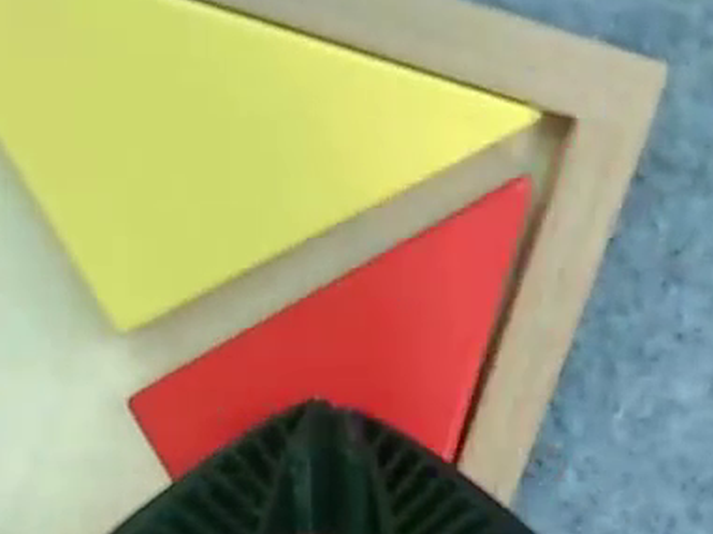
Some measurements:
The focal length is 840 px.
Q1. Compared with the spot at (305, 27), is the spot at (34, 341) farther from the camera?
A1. Yes

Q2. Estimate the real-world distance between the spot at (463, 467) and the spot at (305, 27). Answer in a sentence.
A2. The 3D distance between the spot at (463, 467) and the spot at (305, 27) comes to 2.6 inches.

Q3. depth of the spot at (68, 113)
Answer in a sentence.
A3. The spot at (68, 113) has a depth from the camera of 4.6 inches.

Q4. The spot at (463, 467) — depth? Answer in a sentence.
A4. The scene depth at the spot at (463, 467) is 4.9 inches.

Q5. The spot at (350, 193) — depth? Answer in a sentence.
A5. The spot at (350, 193) lies at roughly 4.5 inches from the camera.

